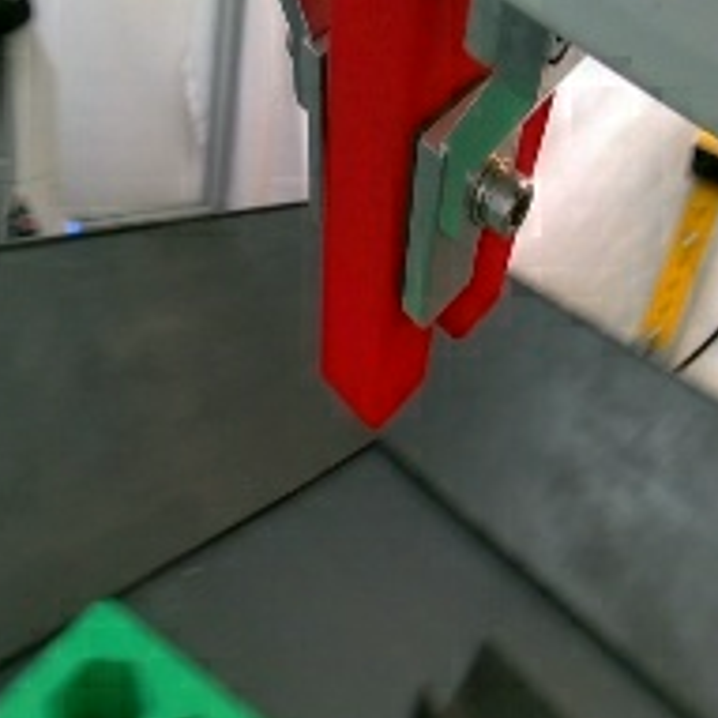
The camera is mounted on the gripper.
* **depth reading for the spot at pixel [174, 584] (inches):** 18
* **depth reading for the spot at pixel [546, 637] (inches):** 20
* **depth reading for the spot at pixel [268, 704] (inches):** 16
* **depth reading for the spot at pixel [125, 268] (inches):** 19
* **depth reading for the spot at pixel [430, 114] (inches):** 5
